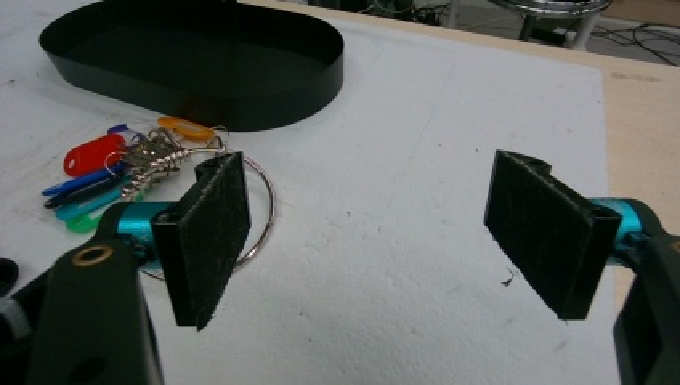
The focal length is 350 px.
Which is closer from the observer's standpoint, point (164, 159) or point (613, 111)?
point (164, 159)

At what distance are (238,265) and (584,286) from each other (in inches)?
6.03

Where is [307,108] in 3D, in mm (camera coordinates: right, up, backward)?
(-25, 64, -266)

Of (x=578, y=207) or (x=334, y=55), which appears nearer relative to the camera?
(x=578, y=207)

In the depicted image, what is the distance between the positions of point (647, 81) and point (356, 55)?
0.850 ft

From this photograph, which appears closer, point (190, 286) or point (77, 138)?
point (190, 286)

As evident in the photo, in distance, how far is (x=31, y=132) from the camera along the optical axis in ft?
0.879

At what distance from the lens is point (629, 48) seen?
1643mm

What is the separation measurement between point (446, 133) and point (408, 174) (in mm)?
54

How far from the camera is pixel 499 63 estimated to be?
0.328 m

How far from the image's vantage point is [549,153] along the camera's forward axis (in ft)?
0.787

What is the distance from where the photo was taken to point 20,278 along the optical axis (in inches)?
7.14

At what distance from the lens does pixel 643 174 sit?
0.740 feet

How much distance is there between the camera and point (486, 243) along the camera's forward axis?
191 mm

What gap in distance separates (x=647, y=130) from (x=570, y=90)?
6.4 centimetres

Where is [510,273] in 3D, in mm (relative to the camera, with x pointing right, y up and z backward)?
(88, -42, -178)

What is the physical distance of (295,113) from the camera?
263mm
